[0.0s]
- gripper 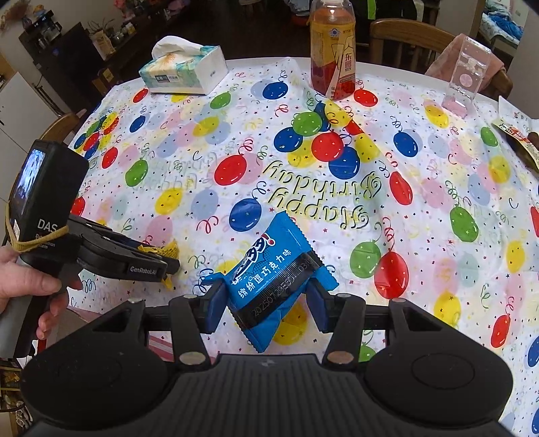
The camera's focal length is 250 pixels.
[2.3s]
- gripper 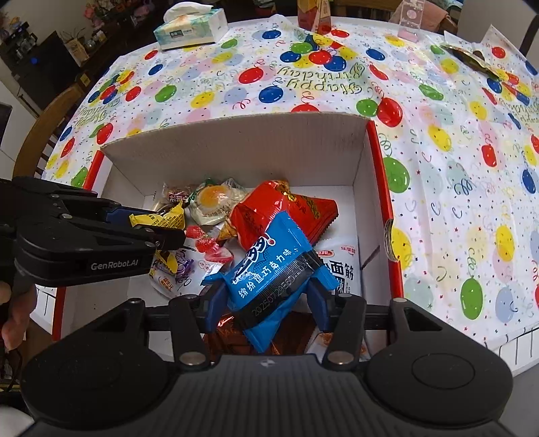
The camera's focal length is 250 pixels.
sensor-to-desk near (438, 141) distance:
282 mm
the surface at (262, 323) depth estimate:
134 mm
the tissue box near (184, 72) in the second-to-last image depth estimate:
365 mm
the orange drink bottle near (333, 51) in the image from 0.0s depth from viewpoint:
275 mm
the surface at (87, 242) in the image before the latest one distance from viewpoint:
144 mm
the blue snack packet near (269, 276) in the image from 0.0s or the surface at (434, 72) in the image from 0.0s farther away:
the surface at (434, 72) in the image from 0.0s
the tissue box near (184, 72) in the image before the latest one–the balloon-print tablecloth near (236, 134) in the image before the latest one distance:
165 mm
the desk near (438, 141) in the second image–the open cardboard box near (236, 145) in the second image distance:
279 mm
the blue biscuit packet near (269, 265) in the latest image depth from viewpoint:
140 mm
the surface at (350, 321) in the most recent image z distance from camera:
76 mm
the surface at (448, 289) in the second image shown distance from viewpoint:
215 mm
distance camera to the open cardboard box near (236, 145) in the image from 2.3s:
230 mm
